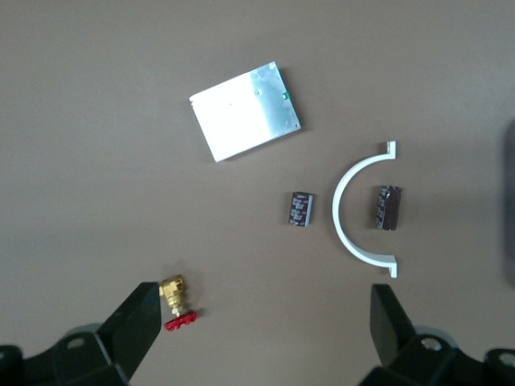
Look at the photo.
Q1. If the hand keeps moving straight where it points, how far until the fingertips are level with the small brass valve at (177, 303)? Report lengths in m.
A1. Roughly 0.371 m ahead of the tips.

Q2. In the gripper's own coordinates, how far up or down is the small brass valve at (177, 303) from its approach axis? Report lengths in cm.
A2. The TCP, moving up or down in the gripper frame to center on the small brass valve at (177, 303), needs to go 17.9 cm down.

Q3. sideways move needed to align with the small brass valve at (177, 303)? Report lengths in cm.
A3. Roughly 16.1 cm left for the small brass valve at (177, 303).

